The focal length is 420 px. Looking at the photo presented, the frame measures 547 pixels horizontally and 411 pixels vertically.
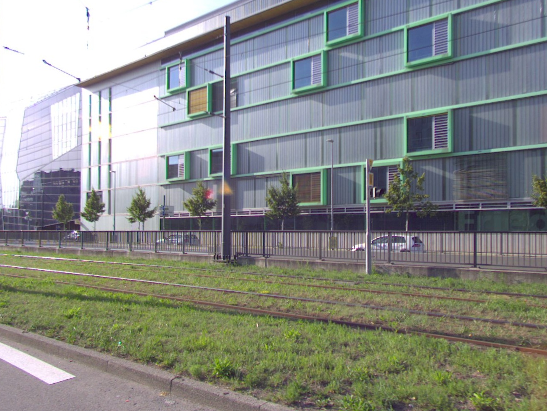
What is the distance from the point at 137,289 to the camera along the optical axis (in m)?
9.93

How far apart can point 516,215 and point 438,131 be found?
27.1ft

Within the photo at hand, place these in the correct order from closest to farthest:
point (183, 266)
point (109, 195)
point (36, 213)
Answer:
point (183, 266) < point (109, 195) < point (36, 213)

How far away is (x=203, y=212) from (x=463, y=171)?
78.2 ft

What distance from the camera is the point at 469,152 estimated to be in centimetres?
3227

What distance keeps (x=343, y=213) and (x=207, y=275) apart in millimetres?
26282

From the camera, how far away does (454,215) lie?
1447 inches

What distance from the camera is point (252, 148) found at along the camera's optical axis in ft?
148

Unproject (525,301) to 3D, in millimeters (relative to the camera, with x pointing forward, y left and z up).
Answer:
(7262, -4364, -1614)

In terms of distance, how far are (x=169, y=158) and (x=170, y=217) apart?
32.3ft

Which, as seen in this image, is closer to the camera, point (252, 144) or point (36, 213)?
point (252, 144)

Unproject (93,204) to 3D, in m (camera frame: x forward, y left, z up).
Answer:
(53.66, 22.82, 0.08)

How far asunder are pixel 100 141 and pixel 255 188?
101ft

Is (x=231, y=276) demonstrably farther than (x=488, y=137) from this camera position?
No

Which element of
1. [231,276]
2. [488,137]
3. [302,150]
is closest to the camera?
[231,276]

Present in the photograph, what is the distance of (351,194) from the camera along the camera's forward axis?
38067 millimetres

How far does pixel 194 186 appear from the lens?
5016cm

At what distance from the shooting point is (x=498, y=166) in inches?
1225

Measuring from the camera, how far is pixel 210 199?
48400 millimetres

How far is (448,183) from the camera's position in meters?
33.1

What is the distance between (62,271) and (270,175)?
29.8 m

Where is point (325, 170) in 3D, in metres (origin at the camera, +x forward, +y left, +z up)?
(39.69, -4.87, 3.16)

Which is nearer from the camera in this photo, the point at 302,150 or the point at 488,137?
the point at 488,137
